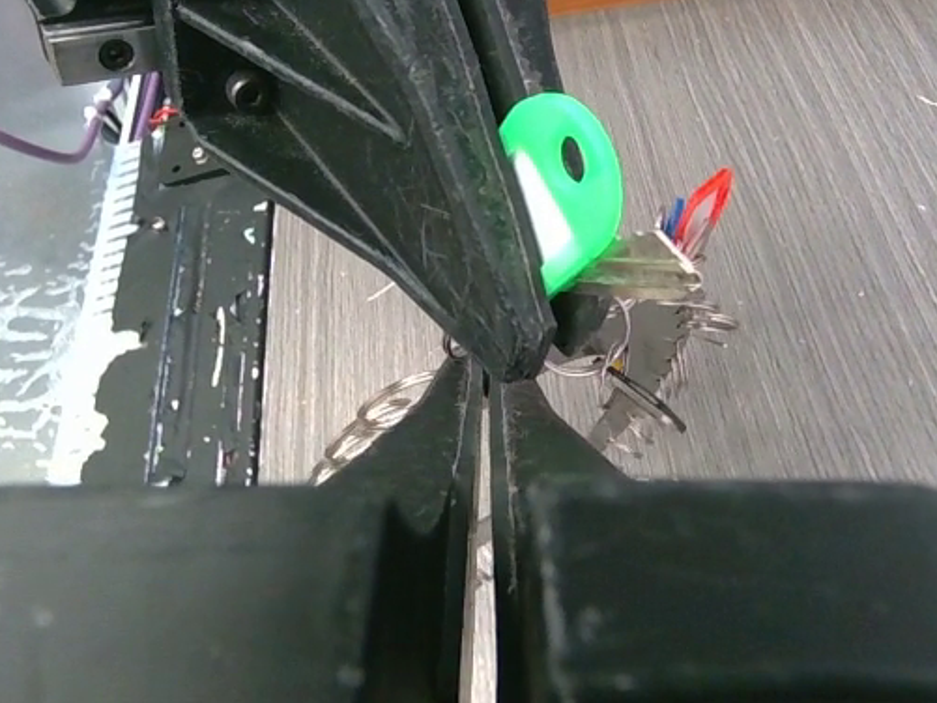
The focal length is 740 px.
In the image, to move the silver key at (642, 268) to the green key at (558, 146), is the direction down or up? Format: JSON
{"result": "up"}
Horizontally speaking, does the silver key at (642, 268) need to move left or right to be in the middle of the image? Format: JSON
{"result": "left"}
